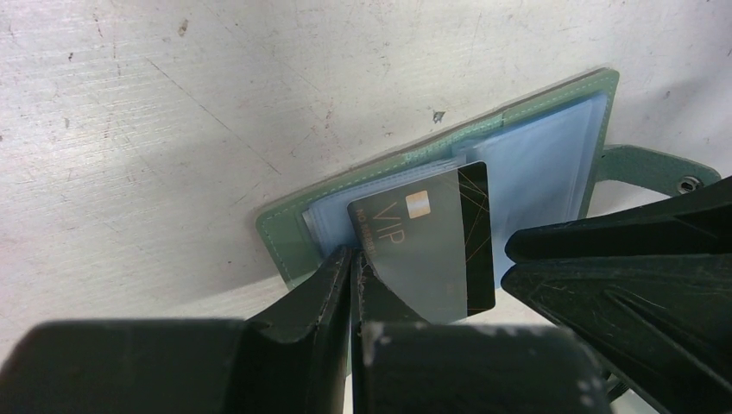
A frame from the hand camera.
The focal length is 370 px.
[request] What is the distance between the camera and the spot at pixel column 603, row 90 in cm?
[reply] 16 cm.
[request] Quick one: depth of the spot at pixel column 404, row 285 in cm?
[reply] 17 cm.
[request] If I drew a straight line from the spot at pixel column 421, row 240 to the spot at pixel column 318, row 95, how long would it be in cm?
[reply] 7 cm.
